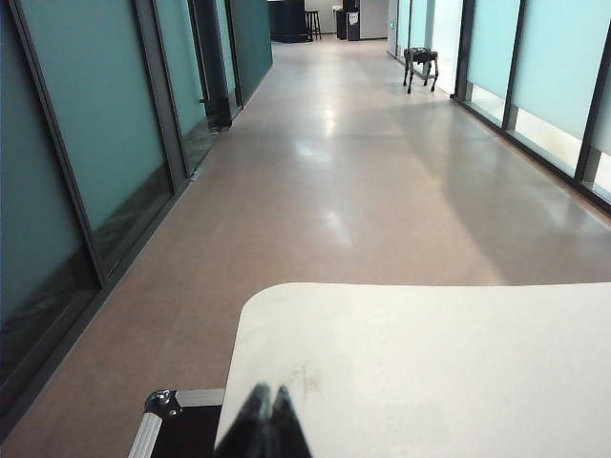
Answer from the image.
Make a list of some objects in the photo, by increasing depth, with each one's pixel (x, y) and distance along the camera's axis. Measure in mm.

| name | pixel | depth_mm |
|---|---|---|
| black aluminum-edged case | [175, 424] | 571 |
| black quadruped robot | [420, 55] | 4988 |
| black trash bin | [341, 14] | 7654 |
| black bar stool | [312, 17] | 7766 |

